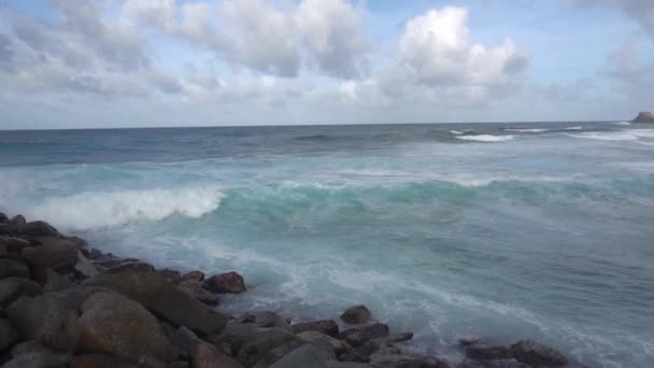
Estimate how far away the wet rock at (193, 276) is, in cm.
795.3
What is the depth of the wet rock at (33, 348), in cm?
393.0
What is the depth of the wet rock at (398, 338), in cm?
582.4
